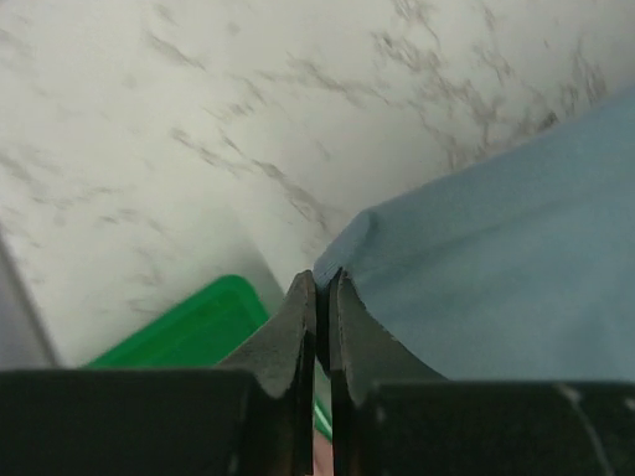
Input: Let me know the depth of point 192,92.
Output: 452 mm
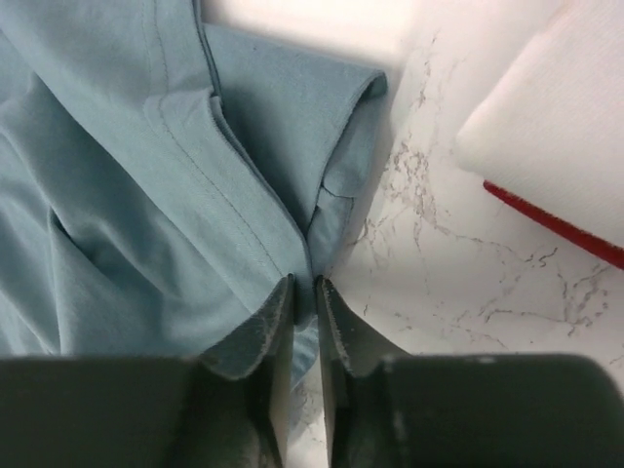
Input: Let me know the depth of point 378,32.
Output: 124 mm
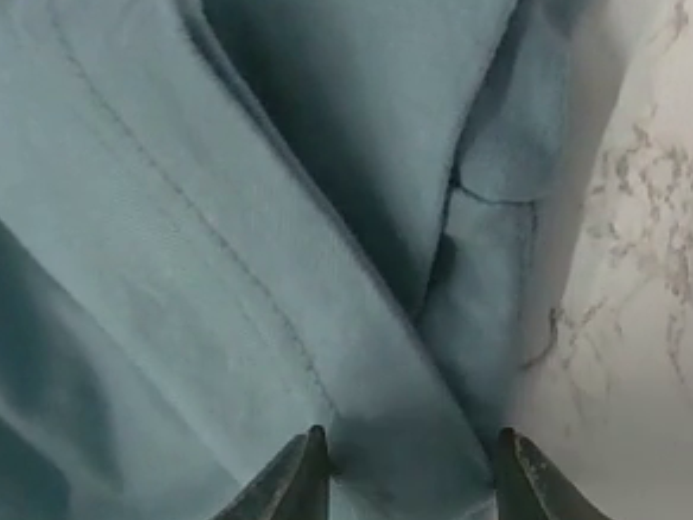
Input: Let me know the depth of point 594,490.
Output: 144 mm
